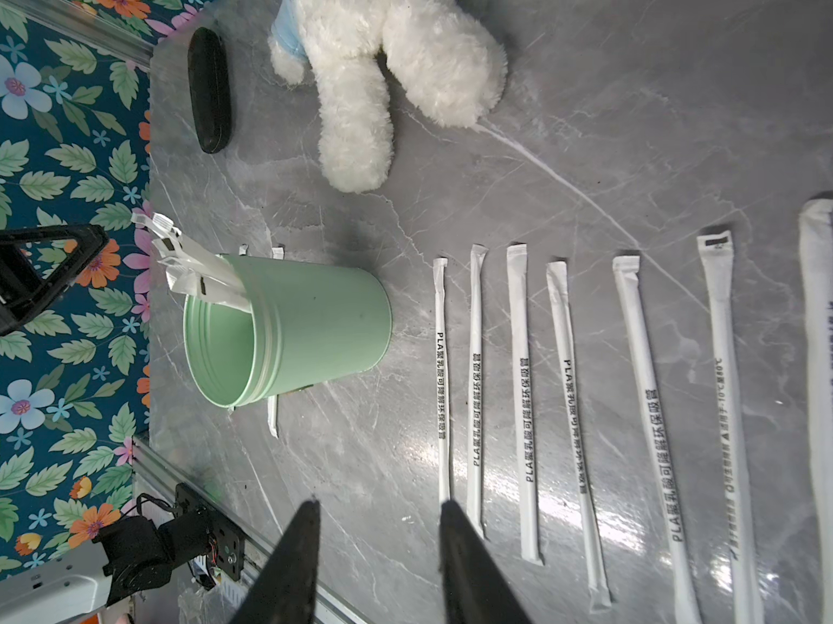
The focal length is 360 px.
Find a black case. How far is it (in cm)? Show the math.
Location: (208, 90)
Edges: (189, 92), (230, 87)
Size in the image = √((230 - 189)² + (92 - 87)²) = 41 px
Real size ≈ 6.1 cm
Distance from the camera = focal length × real size / size in the image = 360 × 6.1 / 41 = 53.6 cm
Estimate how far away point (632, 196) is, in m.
0.24
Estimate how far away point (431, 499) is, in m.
0.34
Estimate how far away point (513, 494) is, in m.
0.29
